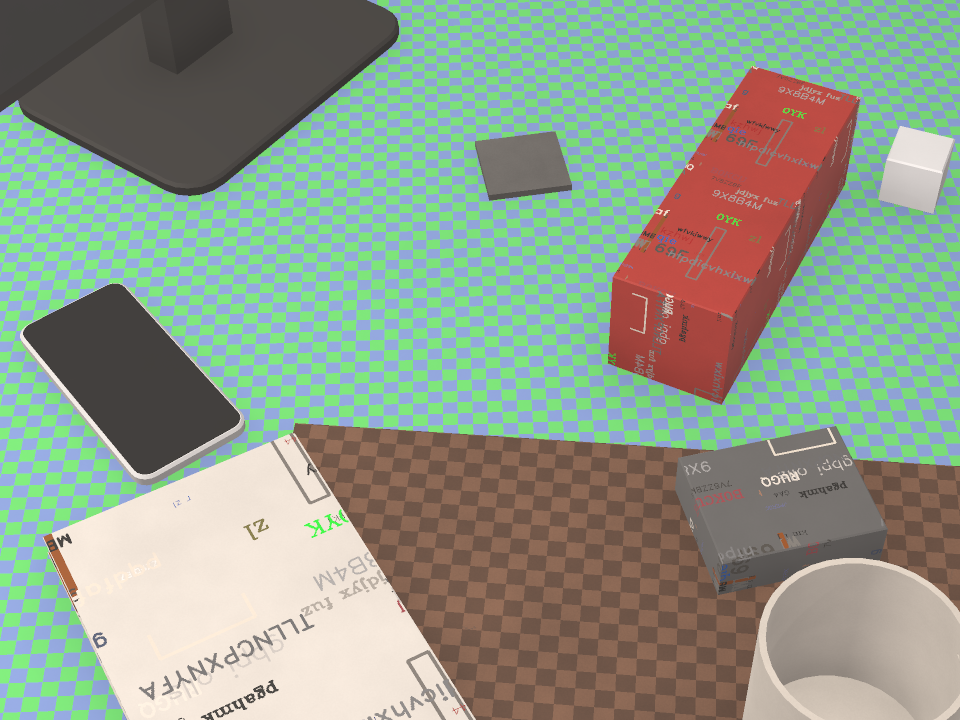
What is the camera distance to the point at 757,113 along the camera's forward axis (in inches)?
39.75

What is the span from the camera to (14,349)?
987 millimetres

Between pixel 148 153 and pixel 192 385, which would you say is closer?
pixel 192 385

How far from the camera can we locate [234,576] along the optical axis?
85.9cm

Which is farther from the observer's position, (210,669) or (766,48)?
(766,48)

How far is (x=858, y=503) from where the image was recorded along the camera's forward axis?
0.866 m

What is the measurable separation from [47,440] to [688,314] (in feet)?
1.156

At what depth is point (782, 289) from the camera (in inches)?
39.29

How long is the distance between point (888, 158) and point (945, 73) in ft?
0.466

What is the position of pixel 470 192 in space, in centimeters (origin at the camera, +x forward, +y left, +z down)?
(107.1, 0.6, -10.4)

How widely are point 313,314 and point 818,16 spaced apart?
43.1 centimetres

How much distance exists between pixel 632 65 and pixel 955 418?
13.74 inches

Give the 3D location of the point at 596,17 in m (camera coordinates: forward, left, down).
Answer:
(1.190, -0.080, -0.235)

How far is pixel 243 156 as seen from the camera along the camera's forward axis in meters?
1.084

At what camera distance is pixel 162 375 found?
0.961 metres

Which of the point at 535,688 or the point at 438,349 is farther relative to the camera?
the point at 438,349

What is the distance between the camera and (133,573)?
0.861m

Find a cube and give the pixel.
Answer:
[916,169]
